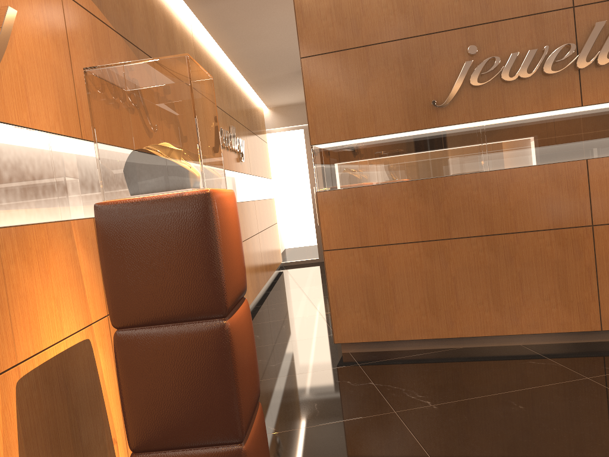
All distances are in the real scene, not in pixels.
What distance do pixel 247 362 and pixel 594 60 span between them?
3.54 m

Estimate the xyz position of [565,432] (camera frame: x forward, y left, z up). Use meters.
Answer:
(2.84, -1.40, -1.10)

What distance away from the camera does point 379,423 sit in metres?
3.21

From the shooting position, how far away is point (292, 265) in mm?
11103

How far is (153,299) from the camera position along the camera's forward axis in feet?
6.46

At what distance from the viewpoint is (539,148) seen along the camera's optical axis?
4.13 metres

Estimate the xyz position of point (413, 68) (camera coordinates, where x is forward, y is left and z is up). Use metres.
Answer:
(4.30, -0.88, 1.30)

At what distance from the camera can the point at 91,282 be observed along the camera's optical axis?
262 centimetres

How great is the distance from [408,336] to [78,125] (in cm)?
309

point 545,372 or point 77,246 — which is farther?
point 545,372

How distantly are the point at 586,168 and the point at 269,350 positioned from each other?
3.16 m

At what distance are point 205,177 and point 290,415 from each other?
6.88 feet

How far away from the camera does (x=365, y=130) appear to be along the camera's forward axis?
4430mm

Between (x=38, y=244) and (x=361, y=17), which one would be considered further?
(x=361, y=17)

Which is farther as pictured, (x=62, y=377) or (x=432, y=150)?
(x=432, y=150)

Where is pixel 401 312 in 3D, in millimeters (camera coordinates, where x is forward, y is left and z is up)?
(4493, -828, -717)

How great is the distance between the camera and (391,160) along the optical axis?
4.41 m

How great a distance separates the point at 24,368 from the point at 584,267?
12.8 ft

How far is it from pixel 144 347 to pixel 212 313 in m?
0.29

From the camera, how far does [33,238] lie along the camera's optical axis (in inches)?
85.3

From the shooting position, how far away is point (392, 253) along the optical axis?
447 cm

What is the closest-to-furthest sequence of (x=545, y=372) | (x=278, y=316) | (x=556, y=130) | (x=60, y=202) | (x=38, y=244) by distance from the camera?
(x=38, y=244)
(x=60, y=202)
(x=545, y=372)
(x=556, y=130)
(x=278, y=316)

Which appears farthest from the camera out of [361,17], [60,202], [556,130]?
[361,17]
